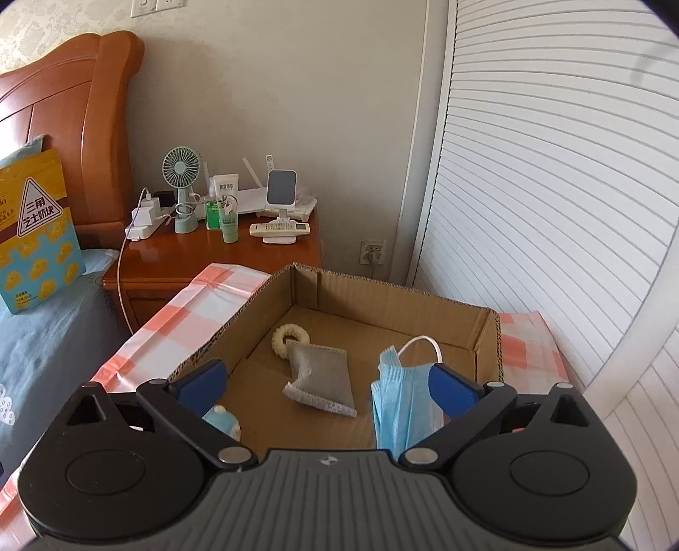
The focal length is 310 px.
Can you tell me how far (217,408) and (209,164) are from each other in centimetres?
80.9

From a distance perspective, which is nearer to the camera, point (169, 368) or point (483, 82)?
point (169, 368)

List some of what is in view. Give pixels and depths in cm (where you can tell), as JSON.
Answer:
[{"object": "blue mask", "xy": [399, 402], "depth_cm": 21.8}, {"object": "gray pouch", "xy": [320, 381], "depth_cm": 27.8}, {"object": "cardboard box", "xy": [486, 338], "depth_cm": 32.4}, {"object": "cream ring", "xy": [290, 337]}]

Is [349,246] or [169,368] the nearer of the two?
[169,368]

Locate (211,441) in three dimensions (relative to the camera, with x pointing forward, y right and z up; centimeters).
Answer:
(6.1, -2.6, -3.3)

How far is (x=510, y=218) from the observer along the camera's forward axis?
0.52 metres

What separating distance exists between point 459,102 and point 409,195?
340 mm

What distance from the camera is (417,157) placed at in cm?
85.5

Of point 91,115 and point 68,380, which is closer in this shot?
point 68,380

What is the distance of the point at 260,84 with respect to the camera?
71.6 centimetres

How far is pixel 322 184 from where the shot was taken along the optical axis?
909 millimetres

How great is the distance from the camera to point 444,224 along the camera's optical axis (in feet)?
2.64

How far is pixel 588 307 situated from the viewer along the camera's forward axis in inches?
12.90

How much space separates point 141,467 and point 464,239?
762 millimetres

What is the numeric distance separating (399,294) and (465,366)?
0.12 meters

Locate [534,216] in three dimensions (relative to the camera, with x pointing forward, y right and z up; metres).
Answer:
(0.444, 0.348, 0.126)

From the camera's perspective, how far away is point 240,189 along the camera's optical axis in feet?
2.88

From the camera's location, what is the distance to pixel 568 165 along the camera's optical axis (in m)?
0.35
